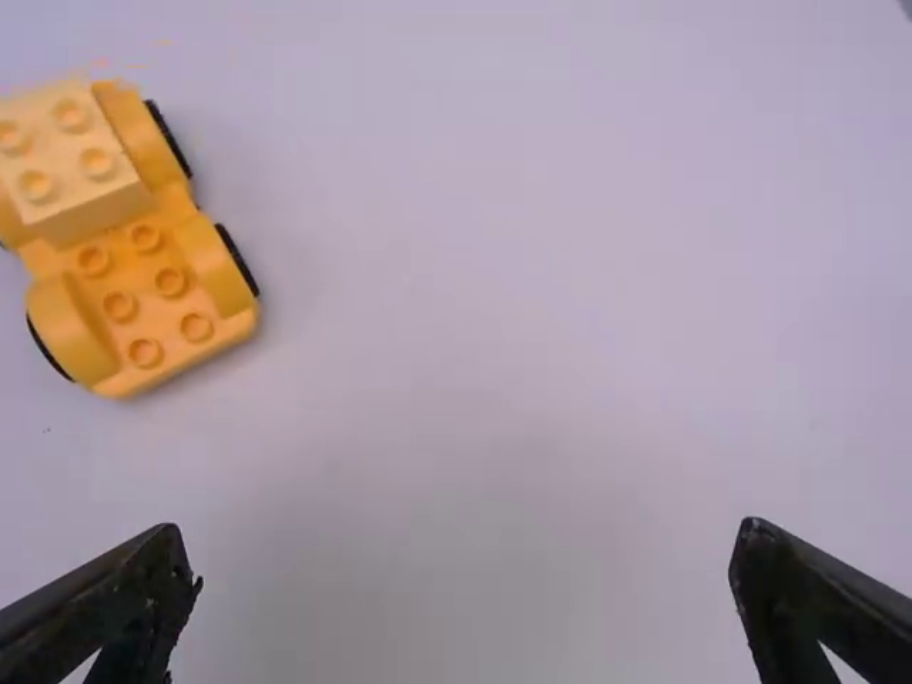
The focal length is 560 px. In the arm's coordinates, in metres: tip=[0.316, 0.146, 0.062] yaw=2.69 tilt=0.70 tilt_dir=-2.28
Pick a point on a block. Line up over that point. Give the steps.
Block: at (71, 181)
Where the gripper would land: (400, 514)
Offset right in the image: about -0.096 m
Offset up in the image: about 0.090 m
Image right, in the arm's axes = (cos(yaw), sin(yaw)) = (cos(2.69), sin(2.69)) = (-0.900, 0.436)
Image up, in the arm's axes = (-sin(yaw), cos(yaw)) = (-0.436, -0.900)
Move = offset right * image right + offset up * image up = -0.096 * (-0.900, 0.436) + 0.090 * (-0.436, -0.900) = (0.047, -0.123) m
Goal = tip + move = (0.316, 0.146) + (0.047, -0.123) = (0.363, 0.023) m
Distance to move = sqrt(0.047^2 + (-0.123)^2) = 0.132 m
Lined up before the move (within 0.02 m)? 0.132 >= 0.02, so no
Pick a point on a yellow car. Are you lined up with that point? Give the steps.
Yellow car: at (144, 288)
Where the gripper would land: (400, 514)
Offset right in the image: about -0.081 m
Offset up in the image: about 0.068 m
Image right, in the arm's axes = (cos(yaw), sin(yaw)) = (cos(2.69), sin(2.69)) = (-0.900, 0.436)
Image up, in the arm's axes = (-sin(yaw), cos(yaw)) = (-0.436, -0.900)
Move = offset right * image right + offset up * image up = -0.081 * (-0.900, 0.436) + 0.068 * (-0.436, -0.900) = (0.043, -0.097) m
Goal = tip + move = (0.316, 0.146) + (0.043, -0.097) = (0.359, 0.049) m
Distance to move = sqrt(0.043^2 + (-0.097)^2) = 0.106 m
Lined up (within 0.02 m)? 0.106 >= 0.02, so no
